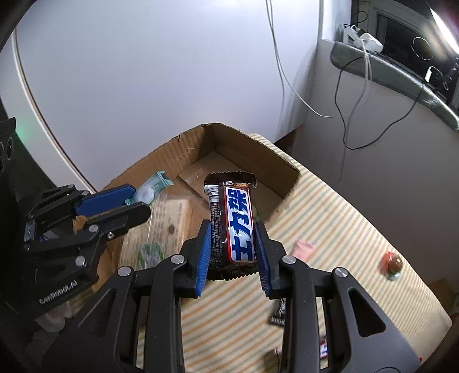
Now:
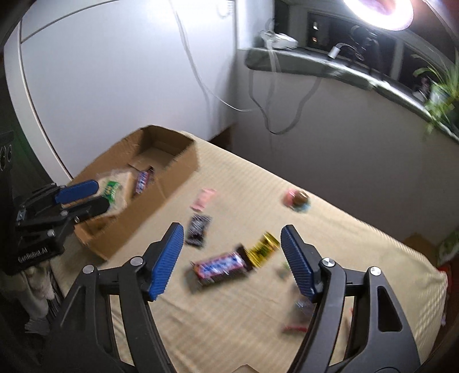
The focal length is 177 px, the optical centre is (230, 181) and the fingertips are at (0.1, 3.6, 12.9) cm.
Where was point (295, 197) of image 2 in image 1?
[392, 263]
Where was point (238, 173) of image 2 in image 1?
[337, 219]
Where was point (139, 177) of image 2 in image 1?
[196, 206]
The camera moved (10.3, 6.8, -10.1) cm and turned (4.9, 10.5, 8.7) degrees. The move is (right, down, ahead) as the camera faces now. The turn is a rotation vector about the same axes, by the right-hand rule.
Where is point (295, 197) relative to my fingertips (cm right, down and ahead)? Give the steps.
Same point in image 1: (392, 263)
Lens distortion: too large to triangulate
Depth by eye ≈ 27.7 cm
Right of the camera ≈ 10.6 cm
Down from the camera ≈ 2.6 cm
Offset = (right, down, depth) - fingertips = (10.6, 2.6, 27.7) - (0.1, 3.6, 12.9) = (10.5, -1.0, 14.8) cm
Between the fingers? no
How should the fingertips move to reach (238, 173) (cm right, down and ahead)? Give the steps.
Same point in image 1: (337, 219)
Lens distortion: too large to triangulate
Depth by eye ≈ 33.1 cm
Right of the camera = (x - centre x) · depth / focal length = (238 - 230) · 33.1 / 177 = 1.5 cm
Down from the camera = (y - centre y) · depth / focal length = (173 - 181) · 33.1 / 177 = -1.5 cm
Offset = (right, down, depth) - fingertips = (1.5, -1.5, 33.1) - (0.1, 3.6, 12.9) = (1.4, -5.1, 20.2) cm
Between the fingers? no
